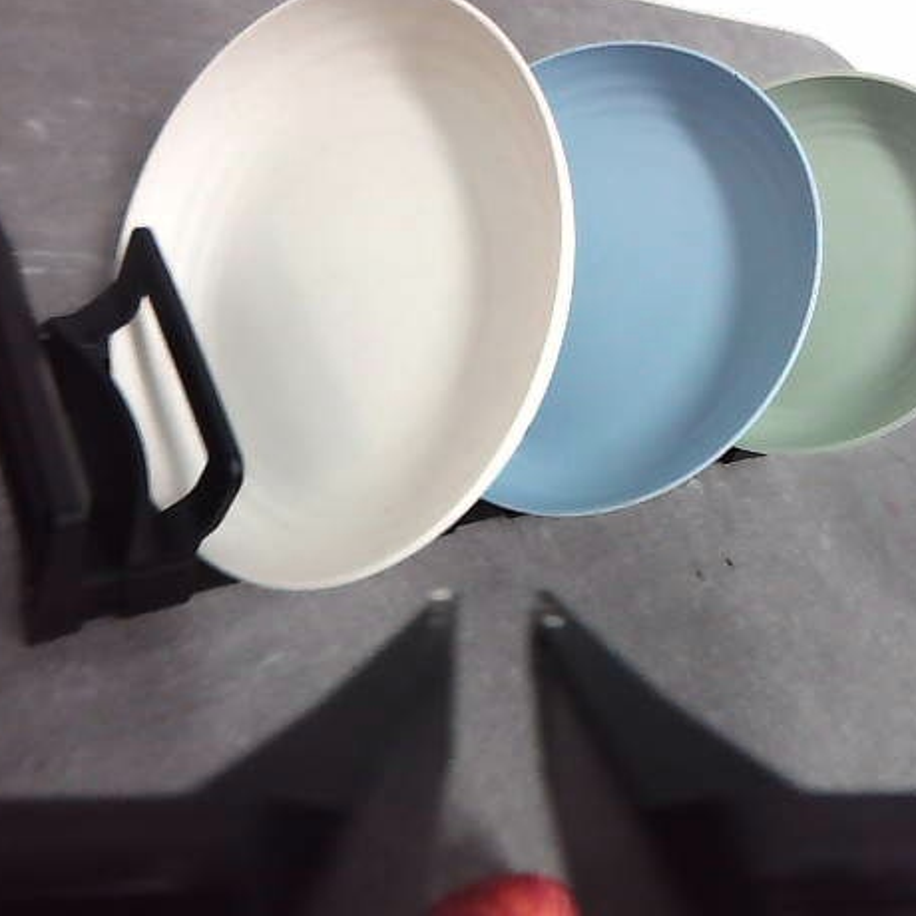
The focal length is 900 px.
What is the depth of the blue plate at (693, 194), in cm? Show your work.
Actual size: about 18.4 cm
Edges: (640, 500), (689, 53)
Size in pixels = sqrt((689 - 640)^2 + (500 - 53)^2) = 450 px
Distance = focal length * actual size / size in pixels = 900 * 18.4 / 450 = 36.8 cm
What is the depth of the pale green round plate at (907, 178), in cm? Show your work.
Actual size: about 18.2 cm
Edges: (866, 439), (896, 82)
Size in pixels = sqrt((896 - 866)^2 + (439 - 82)^2) = 358 px
Distance = focal length * actual size / size in pixels = 900 * 18.2 / 358 = 45.8 cm
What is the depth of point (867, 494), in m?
0.568
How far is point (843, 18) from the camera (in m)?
1.053
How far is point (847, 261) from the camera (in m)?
0.480
